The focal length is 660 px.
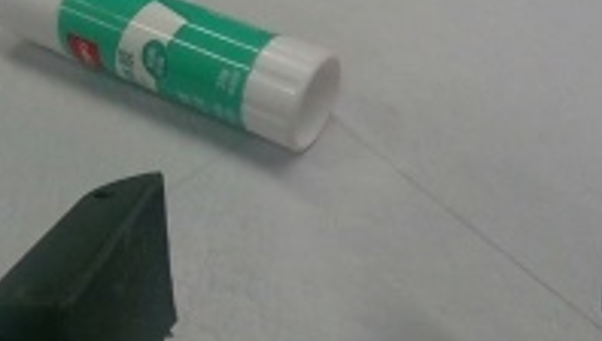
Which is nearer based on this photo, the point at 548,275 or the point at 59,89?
the point at 548,275

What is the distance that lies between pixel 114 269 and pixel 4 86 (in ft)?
0.42

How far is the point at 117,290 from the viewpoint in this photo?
79 mm

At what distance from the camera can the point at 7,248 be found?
0.15 metres

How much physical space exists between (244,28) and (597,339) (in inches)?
4.21

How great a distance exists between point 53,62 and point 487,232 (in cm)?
12.9

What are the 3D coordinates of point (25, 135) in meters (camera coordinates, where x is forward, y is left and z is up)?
(0.176, 0.072, 0.009)

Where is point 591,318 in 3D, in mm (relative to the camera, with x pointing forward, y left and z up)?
(140, -63, -32)

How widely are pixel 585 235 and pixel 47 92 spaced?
14.6 cm

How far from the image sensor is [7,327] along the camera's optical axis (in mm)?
66

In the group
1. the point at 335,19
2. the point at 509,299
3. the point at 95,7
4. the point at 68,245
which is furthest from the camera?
the point at 335,19

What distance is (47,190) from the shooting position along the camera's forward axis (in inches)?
6.47

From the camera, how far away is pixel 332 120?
0.18 metres

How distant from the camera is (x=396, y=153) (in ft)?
0.56

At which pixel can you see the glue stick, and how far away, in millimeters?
(162,47), 162 millimeters

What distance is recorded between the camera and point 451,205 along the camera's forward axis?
159 millimetres

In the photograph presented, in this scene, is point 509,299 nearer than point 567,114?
Yes

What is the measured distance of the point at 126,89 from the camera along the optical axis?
0.606 ft
